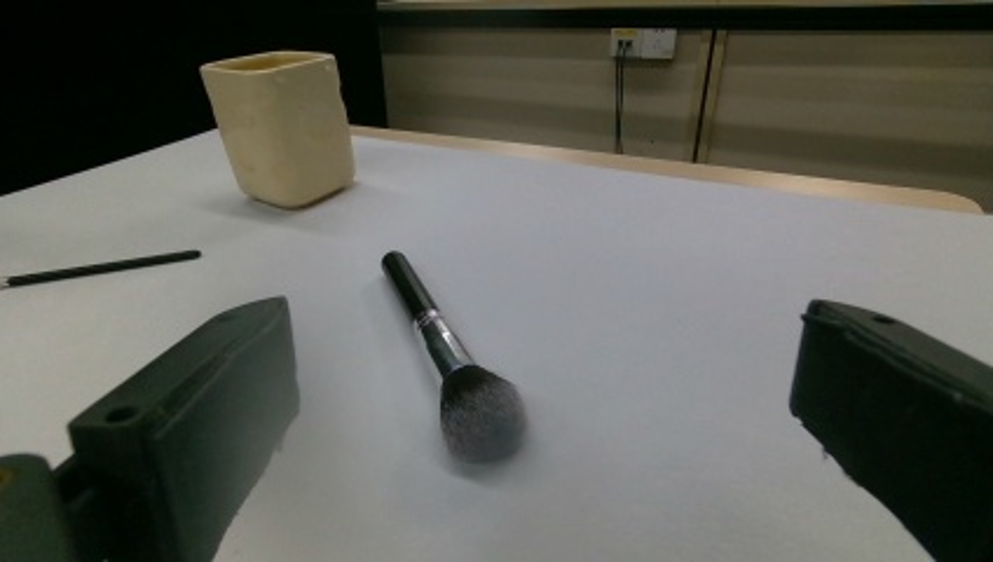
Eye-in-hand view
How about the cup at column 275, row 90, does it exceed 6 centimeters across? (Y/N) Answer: Y
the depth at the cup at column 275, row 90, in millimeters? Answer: About 367 millimeters
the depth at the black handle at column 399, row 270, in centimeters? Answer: About 29.9 centimeters
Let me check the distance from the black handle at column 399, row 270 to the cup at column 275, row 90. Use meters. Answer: About 0.181 meters
